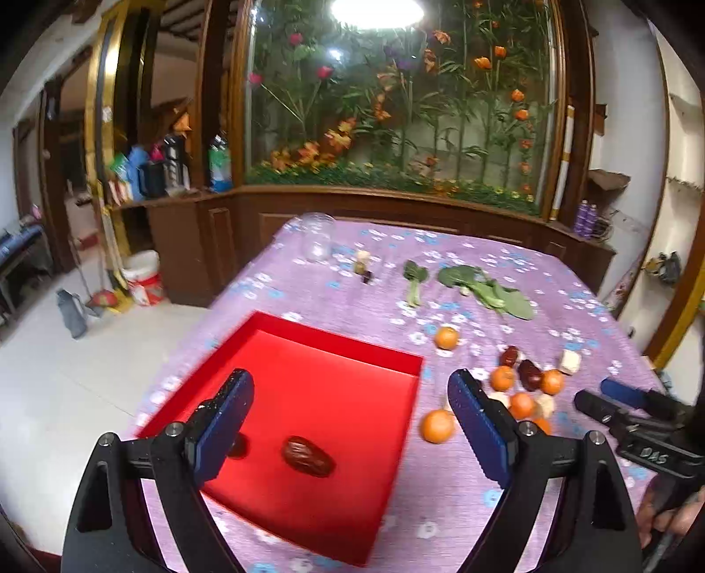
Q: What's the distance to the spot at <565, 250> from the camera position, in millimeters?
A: Roughly 1239 millimeters from the viewpoint.
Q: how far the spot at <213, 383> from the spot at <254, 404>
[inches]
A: About 2.5 inches apart.
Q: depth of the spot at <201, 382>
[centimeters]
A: About 26.9 centimeters from the camera.
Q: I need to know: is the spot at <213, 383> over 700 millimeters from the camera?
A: no
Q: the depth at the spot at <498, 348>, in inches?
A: Close to 14.3 inches.
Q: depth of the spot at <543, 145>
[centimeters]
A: 110.0 centimeters from the camera.
